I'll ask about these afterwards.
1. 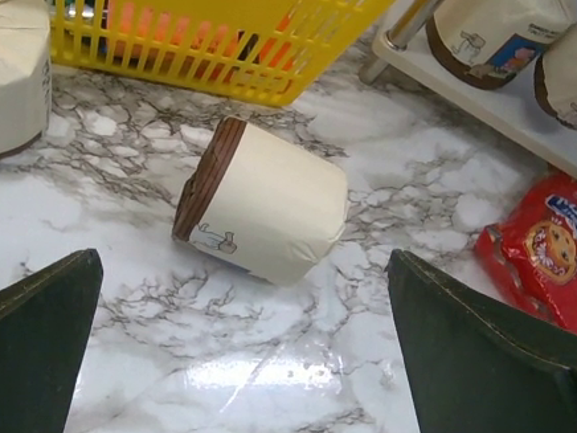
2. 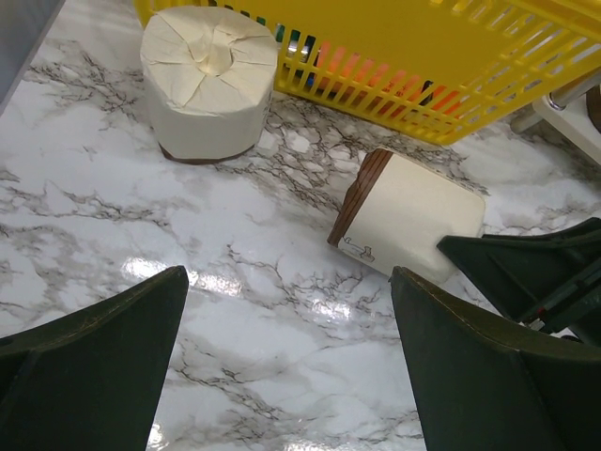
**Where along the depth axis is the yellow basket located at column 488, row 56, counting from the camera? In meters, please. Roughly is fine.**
0.31m

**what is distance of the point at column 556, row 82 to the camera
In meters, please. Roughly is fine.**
0.32m

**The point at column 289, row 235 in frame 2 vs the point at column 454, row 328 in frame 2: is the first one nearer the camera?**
No

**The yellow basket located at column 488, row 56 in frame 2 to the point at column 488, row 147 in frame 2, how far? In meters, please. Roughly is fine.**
0.21m

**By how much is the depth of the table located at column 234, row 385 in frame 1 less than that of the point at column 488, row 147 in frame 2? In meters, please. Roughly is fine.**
0.08m

